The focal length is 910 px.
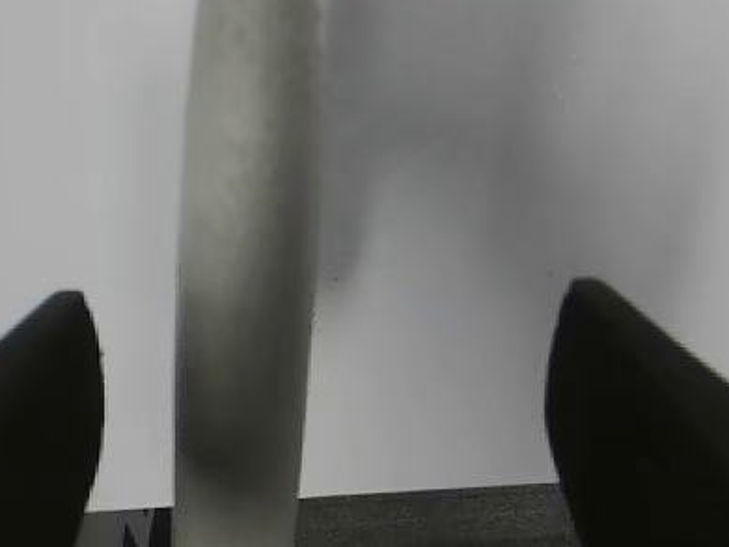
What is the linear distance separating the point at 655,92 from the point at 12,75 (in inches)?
6.33

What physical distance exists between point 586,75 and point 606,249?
0.176 feet

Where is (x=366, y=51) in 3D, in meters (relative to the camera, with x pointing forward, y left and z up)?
(0.219, -0.001, 0.054)

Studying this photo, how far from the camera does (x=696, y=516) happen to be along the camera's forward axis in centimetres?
8.5

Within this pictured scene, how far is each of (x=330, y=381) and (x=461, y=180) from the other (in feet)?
0.232

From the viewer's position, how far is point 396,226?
9.66 inches

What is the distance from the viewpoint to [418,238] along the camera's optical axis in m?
0.248

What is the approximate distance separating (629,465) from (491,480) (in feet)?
0.672

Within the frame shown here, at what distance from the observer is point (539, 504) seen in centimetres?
116.3

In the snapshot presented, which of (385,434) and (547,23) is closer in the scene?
(547,23)

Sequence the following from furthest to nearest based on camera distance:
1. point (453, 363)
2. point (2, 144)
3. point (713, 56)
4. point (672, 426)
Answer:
point (453, 363) → point (713, 56) → point (2, 144) → point (672, 426)

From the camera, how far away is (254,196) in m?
0.104

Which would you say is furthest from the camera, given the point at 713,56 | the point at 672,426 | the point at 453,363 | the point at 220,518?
the point at 453,363

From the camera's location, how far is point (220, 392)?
0.118 metres

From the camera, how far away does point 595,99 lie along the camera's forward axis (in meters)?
0.237

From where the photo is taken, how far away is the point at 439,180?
241mm

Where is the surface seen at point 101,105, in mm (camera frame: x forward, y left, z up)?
(214, 63, 40)

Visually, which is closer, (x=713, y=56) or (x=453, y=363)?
(x=713, y=56)

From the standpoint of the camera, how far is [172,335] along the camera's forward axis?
0.822 ft

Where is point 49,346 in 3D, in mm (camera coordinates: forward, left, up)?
(101, 34, -8)

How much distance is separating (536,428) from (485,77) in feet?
0.386

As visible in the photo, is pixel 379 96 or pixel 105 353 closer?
pixel 379 96

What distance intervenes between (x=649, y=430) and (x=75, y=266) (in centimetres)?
17.4
